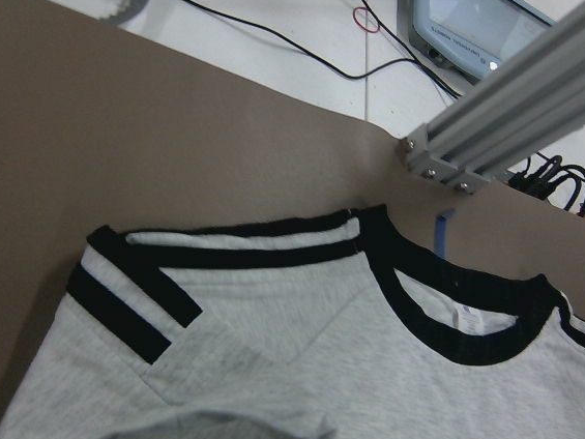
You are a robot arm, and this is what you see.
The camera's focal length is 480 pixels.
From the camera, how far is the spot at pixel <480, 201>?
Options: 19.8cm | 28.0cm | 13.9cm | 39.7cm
39.7cm
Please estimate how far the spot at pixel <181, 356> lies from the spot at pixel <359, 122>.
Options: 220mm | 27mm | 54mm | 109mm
220mm
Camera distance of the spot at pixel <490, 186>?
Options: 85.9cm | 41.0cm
41.0cm
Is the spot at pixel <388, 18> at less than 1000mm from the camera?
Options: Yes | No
Yes
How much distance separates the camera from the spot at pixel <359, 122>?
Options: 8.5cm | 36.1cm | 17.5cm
36.1cm
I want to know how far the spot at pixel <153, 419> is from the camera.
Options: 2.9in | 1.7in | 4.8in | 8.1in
8.1in
